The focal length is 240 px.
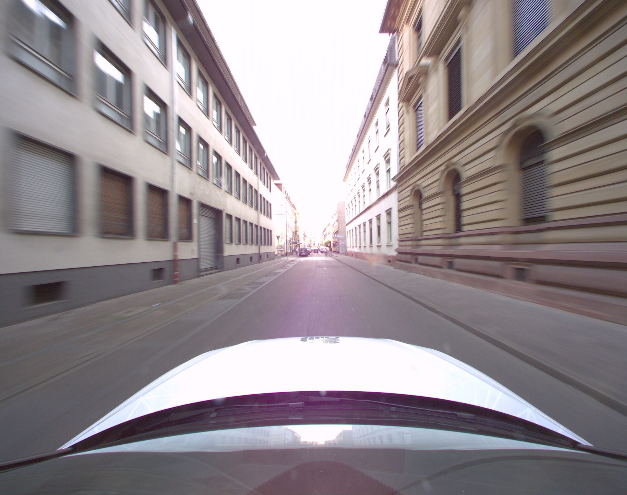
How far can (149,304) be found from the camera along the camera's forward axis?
22.3ft

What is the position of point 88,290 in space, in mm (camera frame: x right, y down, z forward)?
(-5926, 1121, 6339)

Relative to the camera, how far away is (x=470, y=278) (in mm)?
7962

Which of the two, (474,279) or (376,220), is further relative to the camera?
(376,220)

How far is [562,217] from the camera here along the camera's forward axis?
16.9 ft

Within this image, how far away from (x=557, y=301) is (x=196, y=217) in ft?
43.9

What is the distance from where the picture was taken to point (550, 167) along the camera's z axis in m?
5.39

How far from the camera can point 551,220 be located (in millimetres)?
5374

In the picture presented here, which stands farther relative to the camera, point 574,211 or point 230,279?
point 230,279

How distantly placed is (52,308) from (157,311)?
2.03m

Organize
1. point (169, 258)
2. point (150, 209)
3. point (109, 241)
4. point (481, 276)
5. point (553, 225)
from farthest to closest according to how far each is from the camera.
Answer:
point (169, 258) → point (150, 209) → point (481, 276) → point (109, 241) → point (553, 225)

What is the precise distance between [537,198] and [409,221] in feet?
24.1

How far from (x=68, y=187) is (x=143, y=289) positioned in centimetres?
370

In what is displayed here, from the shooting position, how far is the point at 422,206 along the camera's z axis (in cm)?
1189

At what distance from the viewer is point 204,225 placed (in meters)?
13.6

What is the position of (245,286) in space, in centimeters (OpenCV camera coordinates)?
(-293, 167, 1035)

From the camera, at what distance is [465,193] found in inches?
334

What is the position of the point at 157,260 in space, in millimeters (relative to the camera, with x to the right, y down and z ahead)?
(-5880, 471, 9027)

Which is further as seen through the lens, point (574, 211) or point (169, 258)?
point (169, 258)

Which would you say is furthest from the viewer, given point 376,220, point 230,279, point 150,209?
point 376,220

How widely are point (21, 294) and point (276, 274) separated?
36.7 feet

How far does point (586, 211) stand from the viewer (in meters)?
4.68

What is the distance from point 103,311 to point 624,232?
10.9 meters
